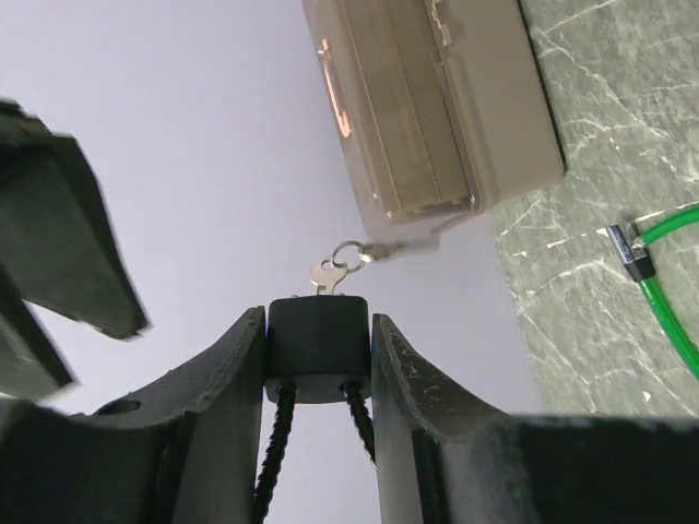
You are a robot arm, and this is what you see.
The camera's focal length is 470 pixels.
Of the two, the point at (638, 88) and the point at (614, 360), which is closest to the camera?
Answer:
the point at (638, 88)
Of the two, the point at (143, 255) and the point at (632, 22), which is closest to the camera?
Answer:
the point at (632, 22)
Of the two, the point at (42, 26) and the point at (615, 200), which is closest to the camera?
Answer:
the point at (615, 200)
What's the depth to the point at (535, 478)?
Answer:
34mm
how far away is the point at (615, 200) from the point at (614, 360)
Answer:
191mm
